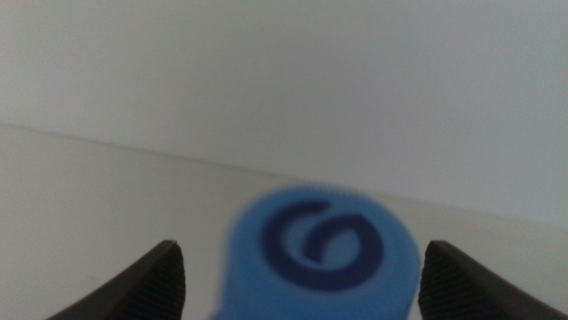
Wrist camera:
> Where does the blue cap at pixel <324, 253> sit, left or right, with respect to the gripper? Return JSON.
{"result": "right"}
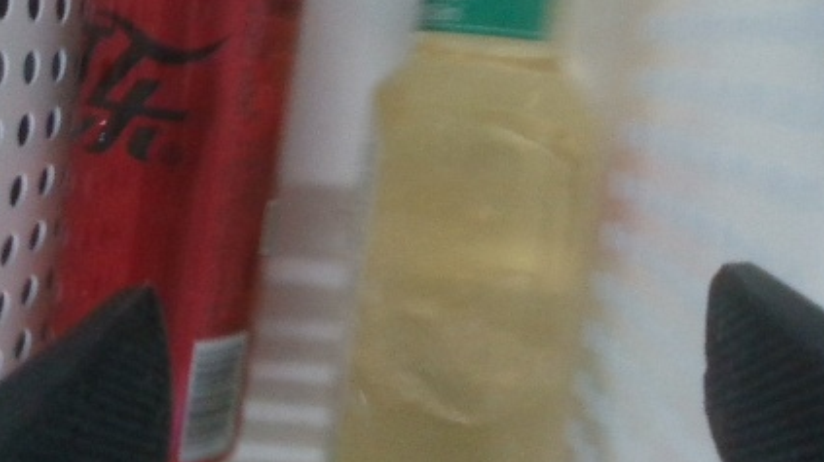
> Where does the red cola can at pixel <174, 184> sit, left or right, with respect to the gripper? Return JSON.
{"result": "left"}
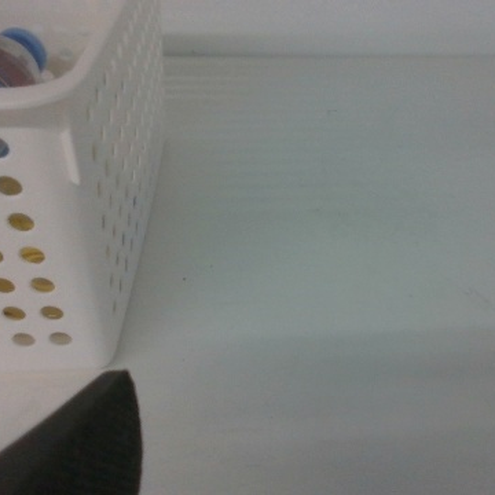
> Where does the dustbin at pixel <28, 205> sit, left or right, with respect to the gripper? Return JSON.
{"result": "left"}
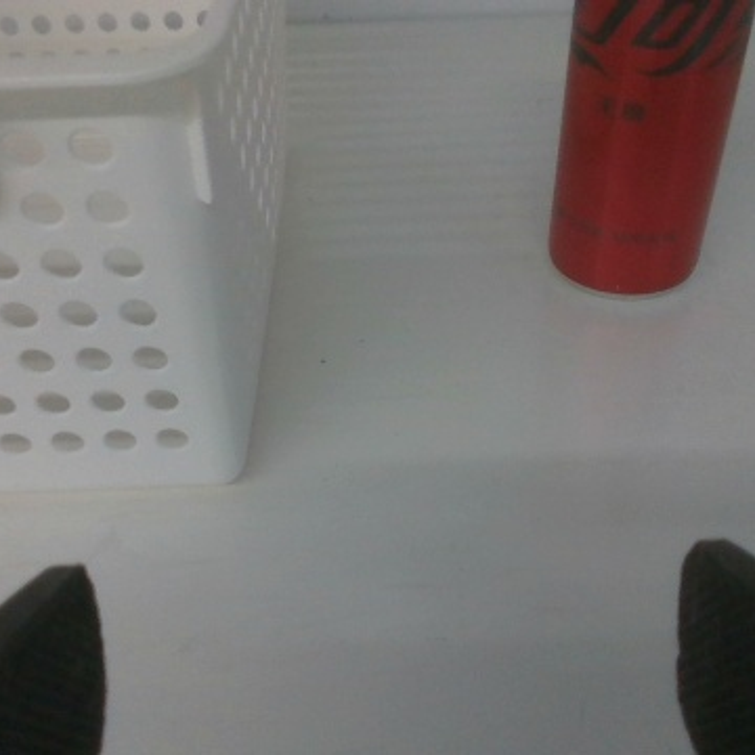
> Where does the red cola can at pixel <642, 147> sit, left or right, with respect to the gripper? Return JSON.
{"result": "right"}
